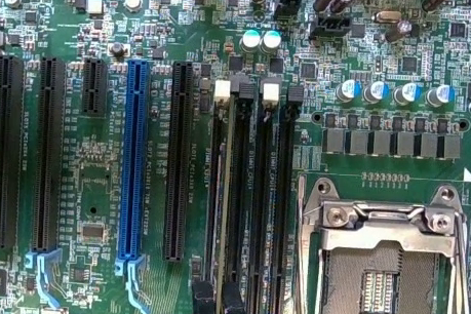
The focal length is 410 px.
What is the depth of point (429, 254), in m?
0.182
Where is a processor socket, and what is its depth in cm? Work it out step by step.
Pixel: (384, 277)
Edges: (297, 272), (466, 281)
Apparent size = √((466 - 297)² + (281 - 272)²) = 169 px
Physical size ≈ 7.6 cm
Distance = focal length · physical size / apparent size = 410 · 7.6 / 169 = 18.4 cm
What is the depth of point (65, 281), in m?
0.193
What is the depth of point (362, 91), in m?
0.184
